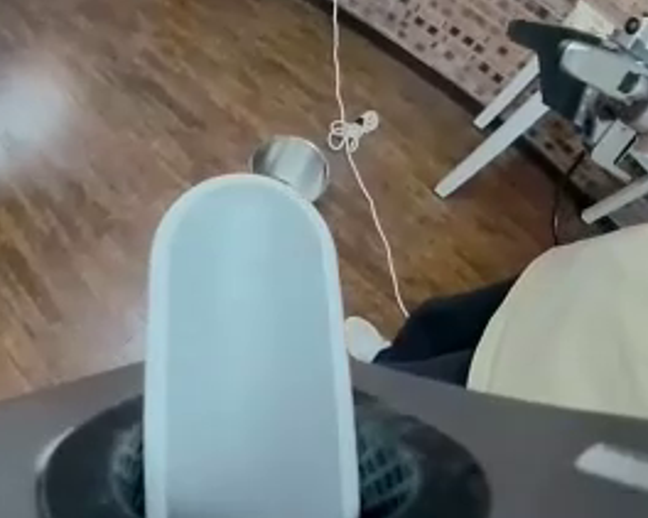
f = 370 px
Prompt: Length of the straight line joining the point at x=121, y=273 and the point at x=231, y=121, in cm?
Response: 70.7 cm or so.

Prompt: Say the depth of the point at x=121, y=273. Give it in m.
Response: It's roughly 1.065 m from the lens.

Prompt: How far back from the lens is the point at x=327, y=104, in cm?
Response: 148.6 cm.

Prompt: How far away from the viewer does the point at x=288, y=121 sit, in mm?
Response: 1405 mm or so.

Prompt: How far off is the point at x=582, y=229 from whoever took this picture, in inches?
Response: It's 67.3 in away.

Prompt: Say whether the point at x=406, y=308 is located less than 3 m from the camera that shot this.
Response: Yes.

